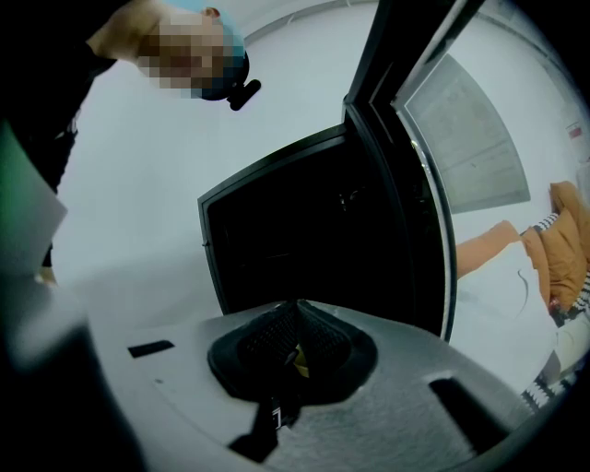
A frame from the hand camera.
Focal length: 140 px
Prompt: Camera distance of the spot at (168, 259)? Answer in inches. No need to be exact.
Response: 17

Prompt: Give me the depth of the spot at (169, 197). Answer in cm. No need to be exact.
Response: 47

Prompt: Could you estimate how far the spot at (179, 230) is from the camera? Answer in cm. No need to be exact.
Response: 50

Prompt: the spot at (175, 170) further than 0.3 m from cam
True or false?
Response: True.

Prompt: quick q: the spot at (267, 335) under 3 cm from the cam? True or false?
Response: False.

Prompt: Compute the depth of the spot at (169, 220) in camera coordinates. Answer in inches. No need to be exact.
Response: 18

